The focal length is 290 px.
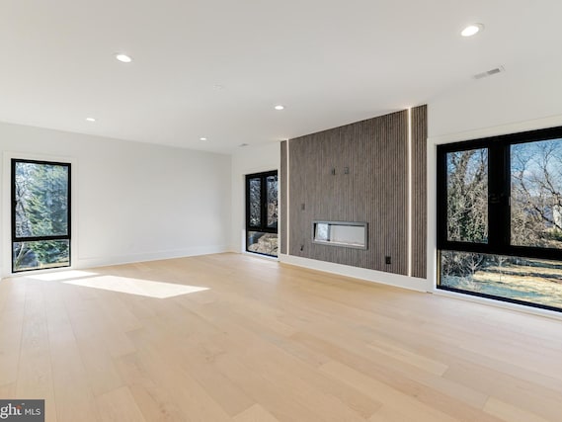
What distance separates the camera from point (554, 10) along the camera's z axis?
6.69 feet

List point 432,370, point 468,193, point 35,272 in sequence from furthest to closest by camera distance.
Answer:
point 35,272 → point 468,193 → point 432,370

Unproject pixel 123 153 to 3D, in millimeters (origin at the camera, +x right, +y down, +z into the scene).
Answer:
(-3240, -1186, 6105)

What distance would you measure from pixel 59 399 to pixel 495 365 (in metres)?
2.87

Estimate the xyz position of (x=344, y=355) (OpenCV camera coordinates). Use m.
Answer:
(0.49, 1.11, 2.20)

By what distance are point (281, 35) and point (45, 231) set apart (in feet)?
17.8

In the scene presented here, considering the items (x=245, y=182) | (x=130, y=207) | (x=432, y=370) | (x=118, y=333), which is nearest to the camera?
(x=432, y=370)

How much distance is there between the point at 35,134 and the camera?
5.20 meters

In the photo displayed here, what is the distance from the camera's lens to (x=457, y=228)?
3.65 metres

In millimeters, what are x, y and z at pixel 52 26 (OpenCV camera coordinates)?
(-1775, -1441, 2322)

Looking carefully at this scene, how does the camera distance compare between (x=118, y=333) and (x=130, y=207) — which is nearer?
(x=118, y=333)

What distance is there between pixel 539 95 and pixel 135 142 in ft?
22.0

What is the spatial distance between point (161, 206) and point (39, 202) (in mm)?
2083

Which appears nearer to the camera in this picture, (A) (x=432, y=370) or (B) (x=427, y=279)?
(A) (x=432, y=370)

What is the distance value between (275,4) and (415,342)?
2.86 m

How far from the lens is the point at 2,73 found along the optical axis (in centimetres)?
315

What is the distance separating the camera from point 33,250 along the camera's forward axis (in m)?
5.22

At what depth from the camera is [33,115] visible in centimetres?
454

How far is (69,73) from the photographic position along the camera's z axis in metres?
3.12

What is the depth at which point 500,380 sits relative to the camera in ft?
6.05

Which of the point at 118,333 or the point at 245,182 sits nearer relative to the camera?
the point at 118,333

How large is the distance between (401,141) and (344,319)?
271cm

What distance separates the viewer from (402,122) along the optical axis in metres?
4.15
